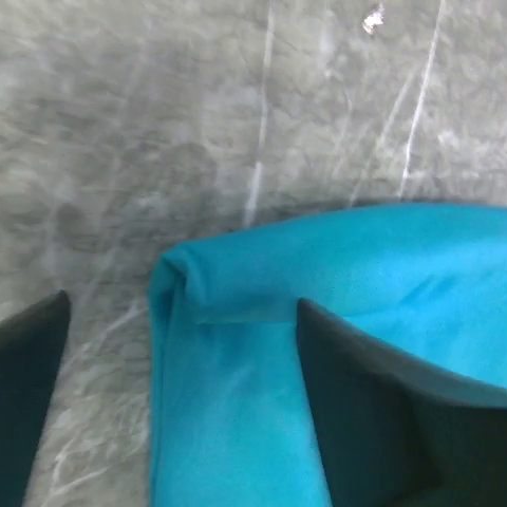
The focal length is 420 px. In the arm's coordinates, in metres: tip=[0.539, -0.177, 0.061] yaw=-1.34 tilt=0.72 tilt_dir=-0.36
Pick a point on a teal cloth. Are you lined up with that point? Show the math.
Teal cloth: at (435, 279)
Spot straight below the gripper: (173, 297)
Offset right in the picture: about 0.134 m
Offset up in the picture: about -0.009 m (measured in the arm's xy plane; from this camera angle, the point appears above the landing spot)
Picture right, in the arm's axes = (cos(yaw), sin(yaw)) = (cos(-1.34), sin(-1.34)) = (0.229, -0.973)
Picture up, in the arm's axes = (-sin(yaw), cos(yaw)) = (0.973, 0.229)
Move = offset right * picture right + offset up * picture up = 0.134 * (0.229, -0.973) + (-0.009) * (0.973, 0.229) = (0.022, -0.132) m
New position = tip + move = (0.539, -0.177) + (0.022, -0.132) = (0.561, -0.309) m
Length of the move = sqrt(0.022^2 + (-0.132)^2) = 0.134 m
Lined up (within 0.02 m)? 0.134 >= 0.02, so no
